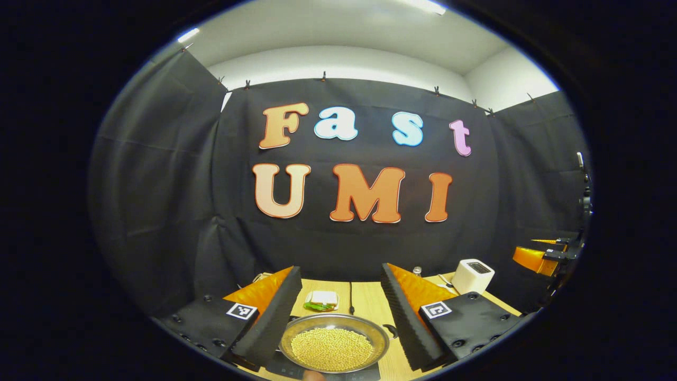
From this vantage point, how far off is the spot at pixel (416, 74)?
Approximately 86.7 cm.
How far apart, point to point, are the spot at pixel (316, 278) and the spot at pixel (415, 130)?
Approximately 110.2 cm.
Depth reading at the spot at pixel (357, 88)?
Approximately 84.4 cm.
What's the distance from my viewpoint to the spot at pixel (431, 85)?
Approximately 86.1 cm.
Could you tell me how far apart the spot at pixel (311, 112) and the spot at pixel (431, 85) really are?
Approximately 92.6 cm.
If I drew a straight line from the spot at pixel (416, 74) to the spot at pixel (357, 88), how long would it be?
Approximately 55.6 cm.
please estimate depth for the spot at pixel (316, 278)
Approximately 85.3 cm.
